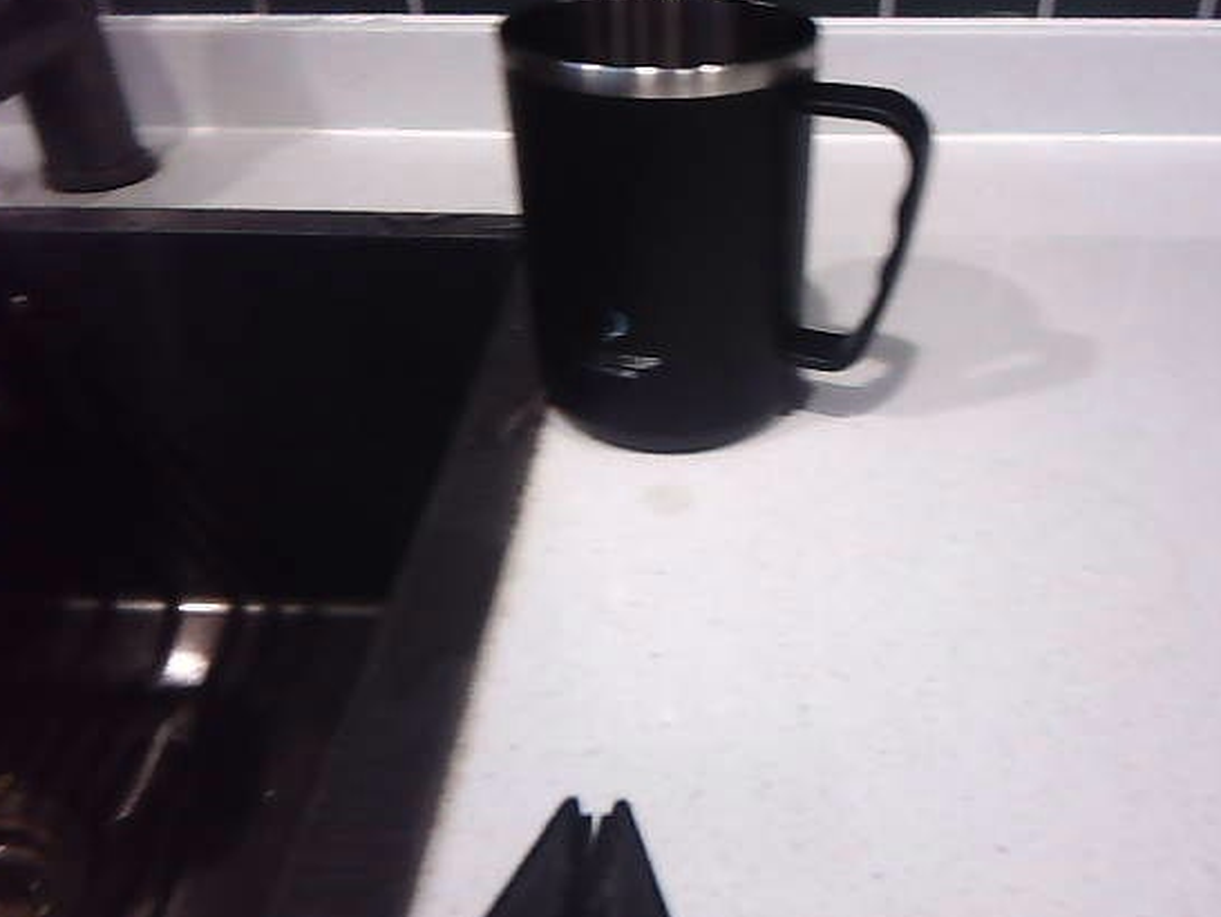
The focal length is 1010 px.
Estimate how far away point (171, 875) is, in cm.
40.5
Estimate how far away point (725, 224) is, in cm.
25.9
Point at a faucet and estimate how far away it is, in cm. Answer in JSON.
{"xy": [41, 48], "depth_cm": 41.8}
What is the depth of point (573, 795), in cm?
20.4
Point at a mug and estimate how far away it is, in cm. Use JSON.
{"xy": [667, 108], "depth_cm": 24.0}
